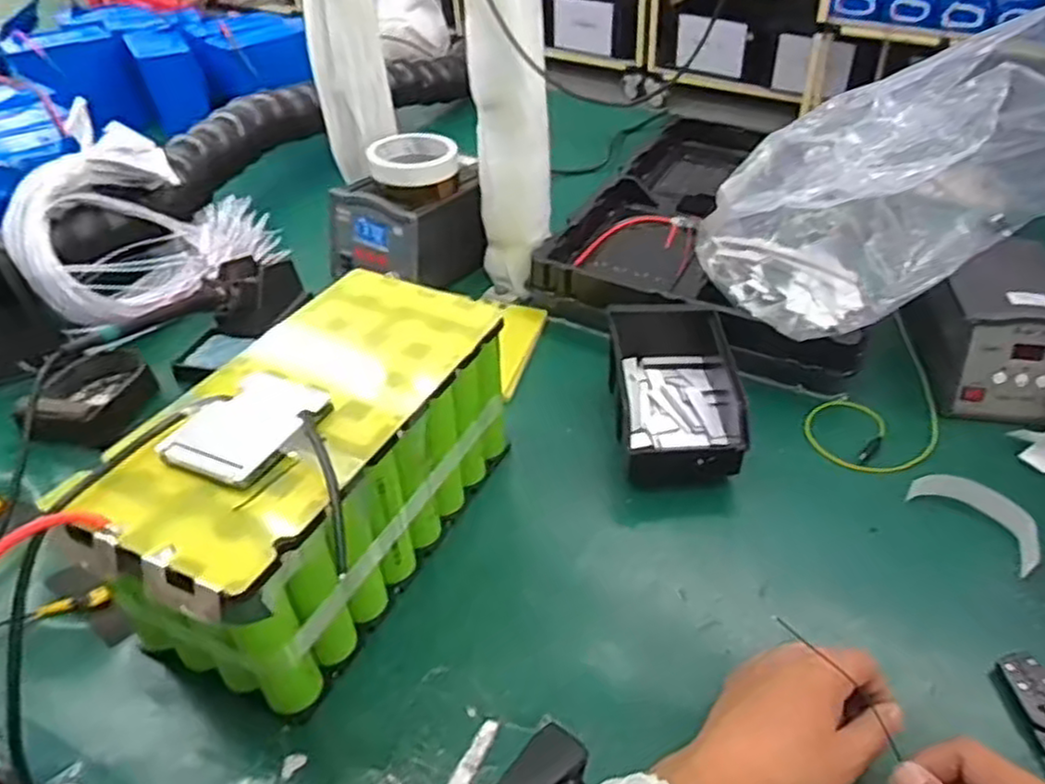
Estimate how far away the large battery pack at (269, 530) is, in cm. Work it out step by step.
Edges: (116, 605), (504, 311)
True size ~ 34.9 cm
Size in pixels = sqrt((504 - 116)**2 + (605 - 311)**2) = 487 px
Focal length ~ 710 px
Depth = focal length * true size / size in pixels = 710 * 34.9 / 487 = 50.9 cm
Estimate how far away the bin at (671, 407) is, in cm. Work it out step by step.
Edges: (676, 305), (676, 485)
True size ~ 16.5 cm
Size in pixels = 485 - 305 = 180 px
Depth = focal length * true size / size in pixels = 710 * 16.5 / 180 = 65.1 cm
